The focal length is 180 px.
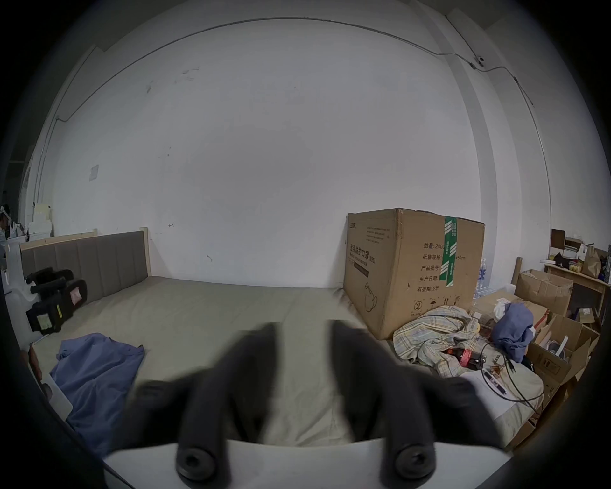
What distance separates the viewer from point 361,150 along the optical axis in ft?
3.582

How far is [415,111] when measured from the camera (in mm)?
1045

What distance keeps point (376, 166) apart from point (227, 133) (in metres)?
1.064

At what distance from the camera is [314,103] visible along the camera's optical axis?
3.380 ft

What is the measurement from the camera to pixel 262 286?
3.906 ft

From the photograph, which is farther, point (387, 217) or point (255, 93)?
point (255, 93)

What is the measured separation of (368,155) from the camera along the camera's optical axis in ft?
3.603

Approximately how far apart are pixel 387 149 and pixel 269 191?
34.90 inches

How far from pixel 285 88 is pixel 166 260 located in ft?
5.125

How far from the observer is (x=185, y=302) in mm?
780

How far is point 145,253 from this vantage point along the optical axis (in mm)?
1047

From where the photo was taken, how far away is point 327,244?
117.1 centimetres

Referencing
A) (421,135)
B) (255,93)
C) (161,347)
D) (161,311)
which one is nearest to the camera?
(161,347)

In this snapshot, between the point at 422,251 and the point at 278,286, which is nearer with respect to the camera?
the point at 422,251

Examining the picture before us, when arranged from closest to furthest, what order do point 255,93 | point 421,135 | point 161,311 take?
point 161,311
point 255,93
point 421,135

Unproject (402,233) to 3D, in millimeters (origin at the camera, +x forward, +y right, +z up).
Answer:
(549, 324, 40)

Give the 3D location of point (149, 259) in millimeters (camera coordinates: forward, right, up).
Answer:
(1087, -1248, -119)

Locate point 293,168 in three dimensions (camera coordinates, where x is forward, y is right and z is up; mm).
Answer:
(1092, -78, 490)

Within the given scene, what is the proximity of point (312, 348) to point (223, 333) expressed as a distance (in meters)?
0.336

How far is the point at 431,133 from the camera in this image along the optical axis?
42.37 inches

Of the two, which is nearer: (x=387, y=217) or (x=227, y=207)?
(x=387, y=217)

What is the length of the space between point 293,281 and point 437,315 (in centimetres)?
87.3

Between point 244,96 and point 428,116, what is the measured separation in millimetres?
1501
